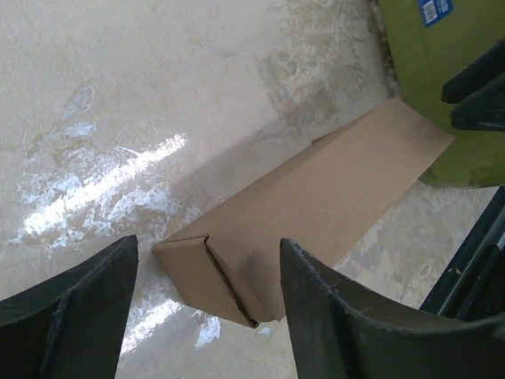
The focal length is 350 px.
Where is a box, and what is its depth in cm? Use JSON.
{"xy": [322, 199], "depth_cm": 19.7}
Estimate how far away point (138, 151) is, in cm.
25.2
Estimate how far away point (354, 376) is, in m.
0.065
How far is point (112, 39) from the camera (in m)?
0.258
